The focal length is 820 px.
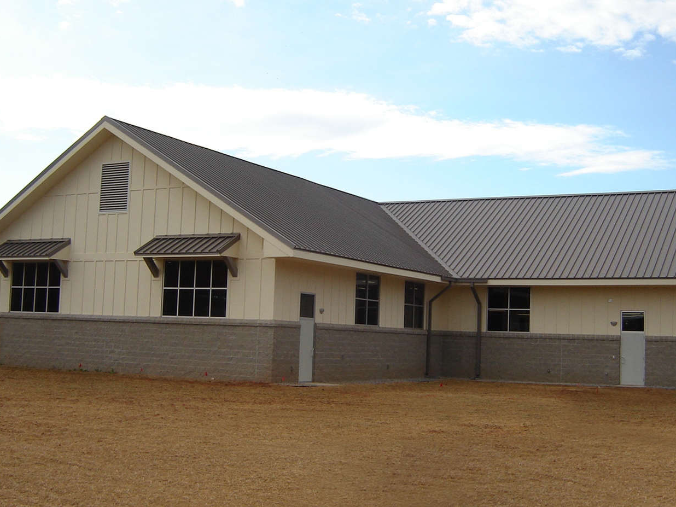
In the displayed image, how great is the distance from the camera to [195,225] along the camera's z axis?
20.2 m

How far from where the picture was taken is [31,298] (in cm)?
2305

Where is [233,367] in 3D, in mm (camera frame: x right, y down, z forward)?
(-2476, 2690, 19458)

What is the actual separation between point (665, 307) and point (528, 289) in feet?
12.9

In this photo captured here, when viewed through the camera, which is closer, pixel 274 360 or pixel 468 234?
pixel 274 360

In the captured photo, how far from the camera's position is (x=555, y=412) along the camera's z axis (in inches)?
614

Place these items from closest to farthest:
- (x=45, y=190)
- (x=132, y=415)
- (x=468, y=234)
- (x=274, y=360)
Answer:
1. (x=132, y=415)
2. (x=274, y=360)
3. (x=45, y=190)
4. (x=468, y=234)

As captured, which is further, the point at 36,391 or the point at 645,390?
the point at 645,390

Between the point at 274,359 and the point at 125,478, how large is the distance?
35.9 ft

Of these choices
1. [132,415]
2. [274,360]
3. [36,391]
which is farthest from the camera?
[274,360]

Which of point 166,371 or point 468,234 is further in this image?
point 468,234

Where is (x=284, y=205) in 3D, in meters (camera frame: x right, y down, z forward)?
(-1.46, -1.31, 22.34)

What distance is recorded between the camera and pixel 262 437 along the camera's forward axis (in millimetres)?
11055

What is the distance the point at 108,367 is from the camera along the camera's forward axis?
2128cm

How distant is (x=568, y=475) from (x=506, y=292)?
16404 mm

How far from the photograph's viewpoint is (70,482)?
25.7ft

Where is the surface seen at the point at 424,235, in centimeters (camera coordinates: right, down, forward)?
(304, -62, 2902)

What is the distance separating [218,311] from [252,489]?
1210 cm

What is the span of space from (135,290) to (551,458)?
13.6 meters

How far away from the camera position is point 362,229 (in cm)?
2503

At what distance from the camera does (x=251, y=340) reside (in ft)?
63.3

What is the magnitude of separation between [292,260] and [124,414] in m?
7.55

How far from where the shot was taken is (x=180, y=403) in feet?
48.0
